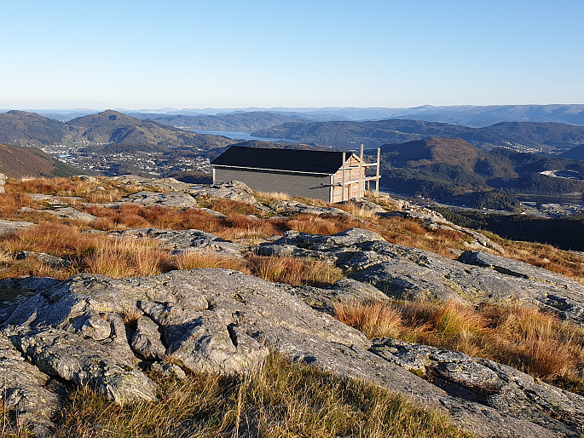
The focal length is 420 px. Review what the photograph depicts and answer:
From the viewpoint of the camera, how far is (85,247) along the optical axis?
8.58 m

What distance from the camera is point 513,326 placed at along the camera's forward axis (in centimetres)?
747

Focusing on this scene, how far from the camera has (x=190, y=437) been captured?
9.52ft

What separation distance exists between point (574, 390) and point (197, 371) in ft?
15.1

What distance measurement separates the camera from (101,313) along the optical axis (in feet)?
14.3

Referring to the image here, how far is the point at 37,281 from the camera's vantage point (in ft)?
20.0

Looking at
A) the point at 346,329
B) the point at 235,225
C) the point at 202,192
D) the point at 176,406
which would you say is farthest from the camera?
the point at 202,192

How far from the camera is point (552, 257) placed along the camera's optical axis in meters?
21.7

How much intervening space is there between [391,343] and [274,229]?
896 cm

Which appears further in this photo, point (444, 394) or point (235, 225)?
point (235, 225)

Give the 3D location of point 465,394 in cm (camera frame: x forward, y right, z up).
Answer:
(471, 182, -182)

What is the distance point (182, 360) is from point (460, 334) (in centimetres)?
433

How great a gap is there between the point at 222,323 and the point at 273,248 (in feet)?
19.6

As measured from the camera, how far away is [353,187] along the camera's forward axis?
44526 millimetres

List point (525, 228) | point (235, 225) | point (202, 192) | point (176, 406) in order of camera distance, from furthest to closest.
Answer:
point (525, 228) > point (202, 192) > point (235, 225) > point (176, 406)

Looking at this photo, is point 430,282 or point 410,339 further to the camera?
point 430,282

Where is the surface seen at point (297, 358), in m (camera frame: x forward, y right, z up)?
(4.40, 0.04, -1.40)

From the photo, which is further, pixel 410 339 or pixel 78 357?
pixel 410 339

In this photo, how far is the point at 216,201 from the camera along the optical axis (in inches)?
870

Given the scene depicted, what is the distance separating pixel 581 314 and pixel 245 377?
8.11 meters

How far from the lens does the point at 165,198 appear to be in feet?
67.1

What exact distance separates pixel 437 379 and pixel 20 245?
8.07 meters

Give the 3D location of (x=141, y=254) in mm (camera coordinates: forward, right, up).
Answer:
(7162, -2590, -597)
